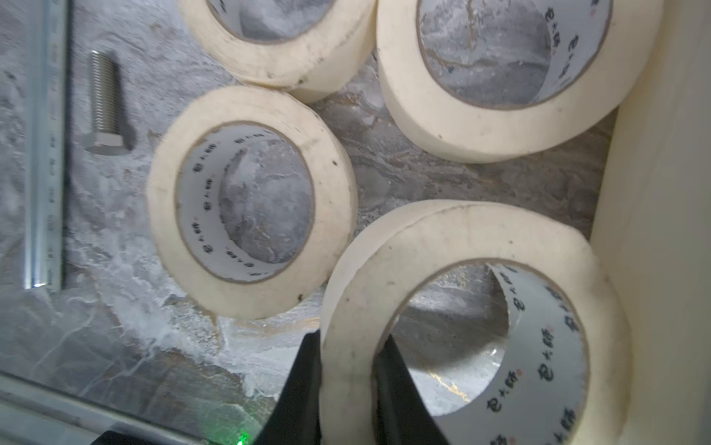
(1) In a horizontally flipped copy of this photo, which side of the bolt at (102, 141) would the tape roll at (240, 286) be on: right or left?
Solution: left
(2) From the camera's viewpoint, would 'go left of the bolt at (102, 141)' be a good hint for finding the tape roll?
Solution: no
